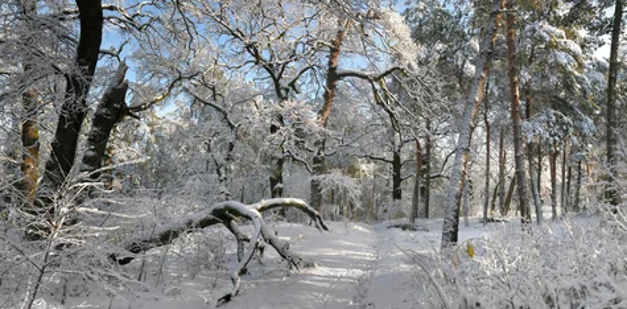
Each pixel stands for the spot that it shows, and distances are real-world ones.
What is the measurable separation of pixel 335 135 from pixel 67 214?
596 inches

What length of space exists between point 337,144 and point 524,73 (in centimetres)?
956

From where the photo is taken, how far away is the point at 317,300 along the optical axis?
19.6 feet

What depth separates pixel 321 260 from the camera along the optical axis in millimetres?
8906

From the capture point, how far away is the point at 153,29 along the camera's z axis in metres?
8.85

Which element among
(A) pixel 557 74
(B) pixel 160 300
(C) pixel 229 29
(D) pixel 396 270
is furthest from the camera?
(A) pixel 557 74

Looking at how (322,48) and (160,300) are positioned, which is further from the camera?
(322,48)

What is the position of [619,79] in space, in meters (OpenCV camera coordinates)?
(15.12, -3.68, 16.91)

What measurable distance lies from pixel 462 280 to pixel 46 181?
19.8 ft

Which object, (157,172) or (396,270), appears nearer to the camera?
(396,270)

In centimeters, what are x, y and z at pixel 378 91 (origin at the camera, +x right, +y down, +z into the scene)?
(247, -238, 1347)

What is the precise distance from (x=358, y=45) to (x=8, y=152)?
9.09 metres

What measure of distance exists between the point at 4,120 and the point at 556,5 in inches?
598

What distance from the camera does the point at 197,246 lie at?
6722mm

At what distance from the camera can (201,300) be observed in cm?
539

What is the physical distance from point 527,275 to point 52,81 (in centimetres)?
778

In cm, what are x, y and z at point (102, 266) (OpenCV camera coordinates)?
(-207, 110, 365)

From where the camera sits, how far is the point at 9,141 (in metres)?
6.23

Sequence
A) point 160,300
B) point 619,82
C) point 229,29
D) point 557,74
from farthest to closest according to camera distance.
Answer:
point 619,82 → point 557,74 → point 229,29 → point 160,300

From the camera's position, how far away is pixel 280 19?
12.4 metres

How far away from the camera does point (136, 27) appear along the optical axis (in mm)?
8510

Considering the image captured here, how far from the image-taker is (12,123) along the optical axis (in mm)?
6370

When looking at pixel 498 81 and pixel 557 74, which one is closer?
pixel 557 74
